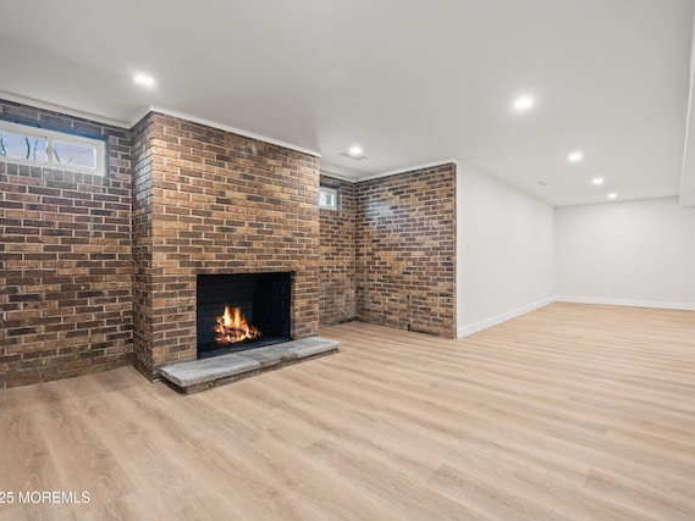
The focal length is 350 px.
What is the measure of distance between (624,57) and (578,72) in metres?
0.28

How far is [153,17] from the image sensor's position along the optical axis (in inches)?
82.1

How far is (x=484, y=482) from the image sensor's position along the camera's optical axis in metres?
1.76

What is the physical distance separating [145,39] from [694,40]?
3.29 meters

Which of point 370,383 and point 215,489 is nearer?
point 215,489

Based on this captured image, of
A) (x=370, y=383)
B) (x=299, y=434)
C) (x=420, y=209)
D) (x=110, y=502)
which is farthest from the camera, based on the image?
(x=420, y=209)

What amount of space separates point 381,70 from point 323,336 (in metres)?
3.52

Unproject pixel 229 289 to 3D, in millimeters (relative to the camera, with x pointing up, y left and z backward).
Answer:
(-364, 1464, -4436)

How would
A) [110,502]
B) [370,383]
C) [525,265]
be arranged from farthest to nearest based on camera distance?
[525,265] > [370,383] > [110,502]

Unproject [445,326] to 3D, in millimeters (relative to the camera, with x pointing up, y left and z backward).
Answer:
(-936, -1400, -4938)

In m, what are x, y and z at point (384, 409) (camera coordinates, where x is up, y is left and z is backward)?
(-1.12, -0.28, -2.64)

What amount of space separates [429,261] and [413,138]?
185 centimetres

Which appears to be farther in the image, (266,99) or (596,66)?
(266,99)

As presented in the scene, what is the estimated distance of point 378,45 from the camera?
7.54ft

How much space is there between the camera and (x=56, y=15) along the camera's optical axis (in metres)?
2.08

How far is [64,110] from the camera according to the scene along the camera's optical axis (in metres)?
3.33

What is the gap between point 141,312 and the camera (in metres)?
3.50

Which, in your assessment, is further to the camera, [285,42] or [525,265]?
[525,265]

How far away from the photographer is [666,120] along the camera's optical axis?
3370 millimetres

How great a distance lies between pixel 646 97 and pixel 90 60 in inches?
172

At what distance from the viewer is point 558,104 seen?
120 inches

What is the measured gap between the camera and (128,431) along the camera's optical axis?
7.70ft

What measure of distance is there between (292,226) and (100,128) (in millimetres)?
2109
